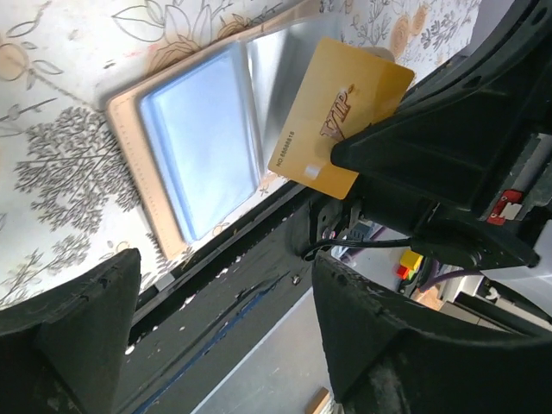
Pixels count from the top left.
How far ahead of the fingertips is the orange-yellow credit card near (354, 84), measured along the gripper's pointing direction? Tell me briefly. About 4.0 inches.
How much lateral travel brings the tool tip in line with the orange-yellow credit card? Tell me briefly. 2.8 inches right, roughly.
